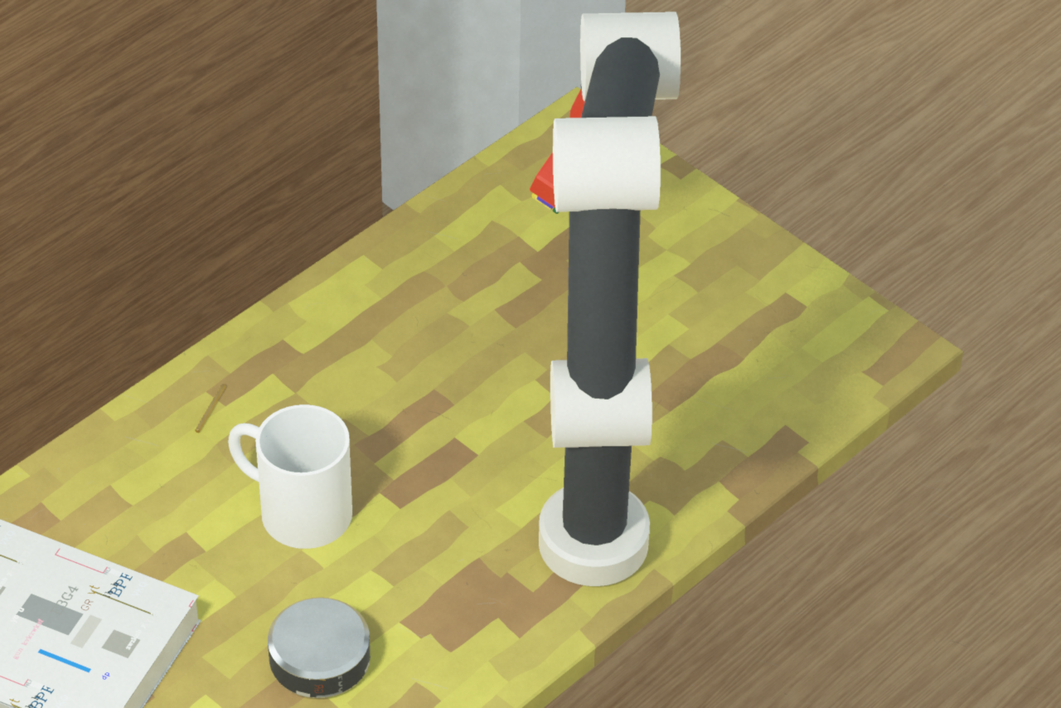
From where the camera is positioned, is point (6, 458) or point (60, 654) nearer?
point (60, 654)

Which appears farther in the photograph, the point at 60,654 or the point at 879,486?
the point at 879,486

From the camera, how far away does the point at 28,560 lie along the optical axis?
256.7 centimetres

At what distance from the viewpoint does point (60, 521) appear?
2.641 meters

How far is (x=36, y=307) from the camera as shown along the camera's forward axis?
10.182ft

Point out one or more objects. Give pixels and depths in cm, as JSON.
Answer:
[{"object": "can", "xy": [319, 647], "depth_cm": 251.0}, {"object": "mug", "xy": [300, 474], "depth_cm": 255.3}]

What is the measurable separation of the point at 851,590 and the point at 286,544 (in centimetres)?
118.0

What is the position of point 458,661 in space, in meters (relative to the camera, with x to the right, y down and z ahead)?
(-0.060, 0.259, 2.547)

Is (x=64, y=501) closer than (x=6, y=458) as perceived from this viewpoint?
Yes

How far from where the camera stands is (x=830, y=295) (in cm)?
284.0

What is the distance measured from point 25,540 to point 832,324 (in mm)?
773

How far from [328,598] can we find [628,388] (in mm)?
319

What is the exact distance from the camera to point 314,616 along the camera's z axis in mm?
2532

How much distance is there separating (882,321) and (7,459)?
38.51 inches

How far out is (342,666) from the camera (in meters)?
2.498

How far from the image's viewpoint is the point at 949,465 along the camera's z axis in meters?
3.772

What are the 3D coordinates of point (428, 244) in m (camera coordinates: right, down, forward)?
(-0.097, -0.105, 2.877)

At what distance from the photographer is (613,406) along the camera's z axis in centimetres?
245.9
